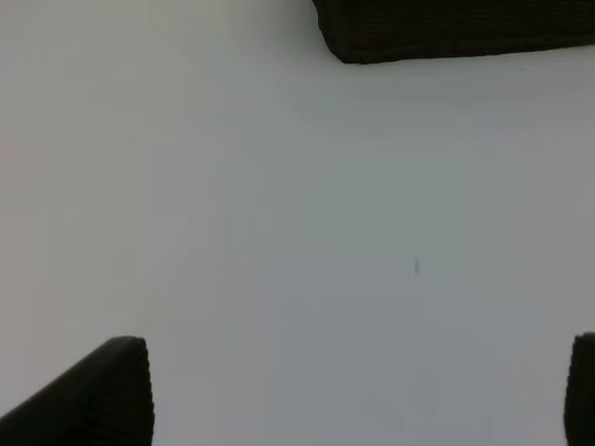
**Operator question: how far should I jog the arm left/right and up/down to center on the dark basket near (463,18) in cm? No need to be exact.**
Shift 9 cm to the right and 1 cm up.

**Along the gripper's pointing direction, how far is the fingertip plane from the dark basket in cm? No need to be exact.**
Around 39 cm to go.

